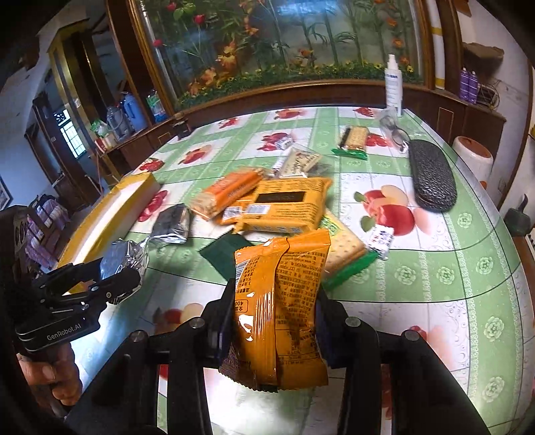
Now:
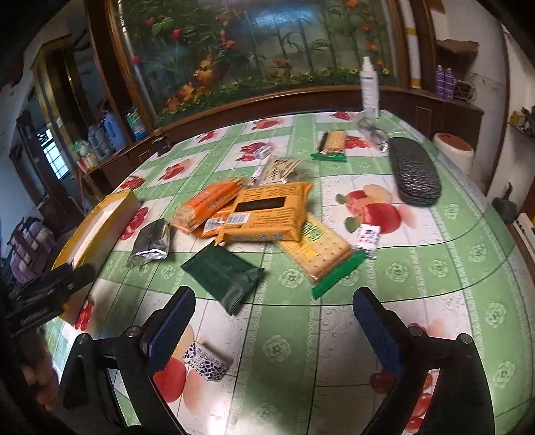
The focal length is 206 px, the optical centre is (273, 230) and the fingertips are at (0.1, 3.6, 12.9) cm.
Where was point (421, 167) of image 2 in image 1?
[439, 173]
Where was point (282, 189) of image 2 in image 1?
[302, 184]
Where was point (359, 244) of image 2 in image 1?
[372, 244]
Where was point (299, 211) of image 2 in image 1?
[318, 207]
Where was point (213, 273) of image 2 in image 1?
[231, 261]
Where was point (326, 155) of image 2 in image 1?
[346, 151]
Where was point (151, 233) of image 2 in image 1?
[170, 217]
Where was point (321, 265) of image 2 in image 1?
[335, 261]
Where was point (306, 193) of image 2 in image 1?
[326, 189]
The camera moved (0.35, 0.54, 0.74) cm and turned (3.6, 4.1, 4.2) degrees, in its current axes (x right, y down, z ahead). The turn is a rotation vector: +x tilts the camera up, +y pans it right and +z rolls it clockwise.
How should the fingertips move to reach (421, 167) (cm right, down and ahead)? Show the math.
In image 1: (439, 173)
Lens distortion: too large to triangulate
Depth ≈ 20.0 cm
Right of the camera ≈ 18.7 cm
Down from the camera ≈ -7.9 cm
From the fingertips = (right, down, depth) - fingertips = (18.7, -7.9, 20.0) - (0.1, 3.6, 12.9) = (18.6, -11.5, 7.1) cm
Between the fingers? no
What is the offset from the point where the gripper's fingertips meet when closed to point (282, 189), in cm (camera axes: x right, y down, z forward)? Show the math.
In image 1: (302, 184)
Lens distortion: small
Corrected for the turn = (302, 184) rotated by (-3.6, -4.1, -4.2) degrees = (284, 196)
Disparity in y = 196 - 189 = 7 px, too small to triangulate
Depth ≈ 21.9 cm
Right of the camera = (x - centre x) · depth / focal length = (282 - 273) · 21.9 / 206 = 1.0 cm
Down from the camera = (y - centre y) · depth / focal length = (189 - 230) · 21.9 / 206 = -4.4 cm
From the fingertips = (right, down, depth) - fingertips = (1.0, -4.4, 21.9) - (0.1, 3.6, 12.9) = (0.9, -8.0, 9.0) cm
Between the fingers? no
